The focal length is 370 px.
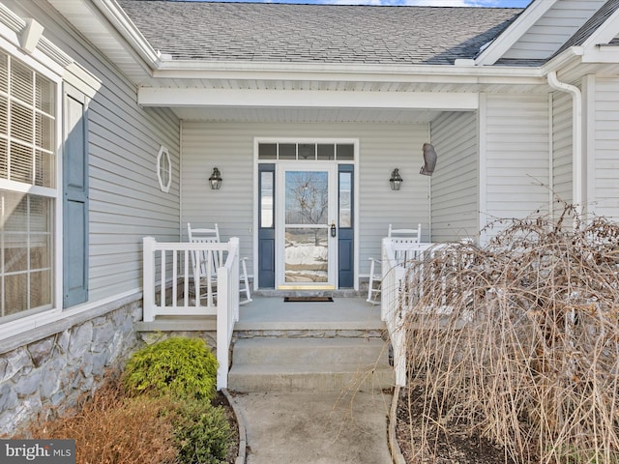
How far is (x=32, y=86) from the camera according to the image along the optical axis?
2.32 metres

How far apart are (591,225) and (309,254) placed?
12.3 feet

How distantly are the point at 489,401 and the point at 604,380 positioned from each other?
53 cm

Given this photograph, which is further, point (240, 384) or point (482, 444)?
point (240, 384)

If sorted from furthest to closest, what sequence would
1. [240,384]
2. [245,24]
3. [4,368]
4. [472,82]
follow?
[245,24] > [472,82] > [240,384] > [4,368]

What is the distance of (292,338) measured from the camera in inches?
146

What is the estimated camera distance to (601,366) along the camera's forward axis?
1704 mm

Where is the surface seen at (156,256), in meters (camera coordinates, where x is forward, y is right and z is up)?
(4.31, -1.77, -0.28)

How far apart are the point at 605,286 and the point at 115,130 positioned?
374cm

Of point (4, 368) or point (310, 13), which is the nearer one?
point (4, 368)

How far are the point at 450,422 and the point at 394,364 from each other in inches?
29.1

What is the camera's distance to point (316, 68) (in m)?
3.66

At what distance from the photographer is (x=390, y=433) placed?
251 centimetres

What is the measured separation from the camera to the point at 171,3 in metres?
6.09

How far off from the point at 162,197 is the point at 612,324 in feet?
14.5

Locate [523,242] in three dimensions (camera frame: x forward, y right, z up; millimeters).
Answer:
(2186, 1255, -59)

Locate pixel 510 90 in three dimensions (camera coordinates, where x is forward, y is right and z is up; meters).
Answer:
(4.01, 2.16, 1.52)

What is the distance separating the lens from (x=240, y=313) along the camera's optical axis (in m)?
4.17

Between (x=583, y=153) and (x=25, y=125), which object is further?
(x=583, y=153)

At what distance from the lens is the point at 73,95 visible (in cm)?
272

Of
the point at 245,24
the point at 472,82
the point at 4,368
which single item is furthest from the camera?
the point at 245,24

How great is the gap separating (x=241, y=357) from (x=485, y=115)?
3.56m

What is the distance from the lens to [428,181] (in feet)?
18.0
